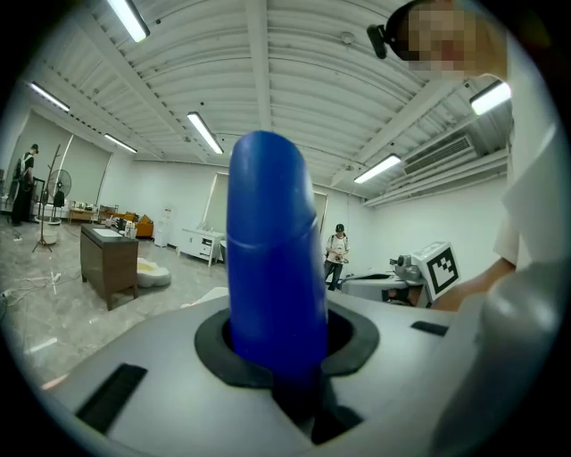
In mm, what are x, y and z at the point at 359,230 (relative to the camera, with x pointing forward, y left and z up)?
(3827, -2364, -190)

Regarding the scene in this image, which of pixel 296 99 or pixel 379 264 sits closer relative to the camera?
pixel 296 99

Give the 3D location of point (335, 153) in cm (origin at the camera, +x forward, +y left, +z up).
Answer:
(244.7, -104.7, 145.1)

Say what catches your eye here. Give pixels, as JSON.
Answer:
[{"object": "blue bottle", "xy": [272, 251]}]

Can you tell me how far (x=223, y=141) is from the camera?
2663 mm

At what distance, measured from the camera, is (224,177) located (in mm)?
3821

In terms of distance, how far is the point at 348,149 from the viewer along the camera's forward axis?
2215mm

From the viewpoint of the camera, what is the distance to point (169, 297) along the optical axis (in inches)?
56.48

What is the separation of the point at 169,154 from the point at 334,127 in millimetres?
4862

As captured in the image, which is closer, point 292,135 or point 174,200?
point 292,135

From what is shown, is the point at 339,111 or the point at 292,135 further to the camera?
the point at 292,135

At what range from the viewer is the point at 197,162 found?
347.6cm

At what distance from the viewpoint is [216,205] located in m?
3.743

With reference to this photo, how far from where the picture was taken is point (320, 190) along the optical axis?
388.0 cm

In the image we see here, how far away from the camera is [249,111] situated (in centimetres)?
174.0

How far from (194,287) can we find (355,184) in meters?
4.499

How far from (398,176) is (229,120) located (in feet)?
12.216

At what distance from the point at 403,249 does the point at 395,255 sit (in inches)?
10.96
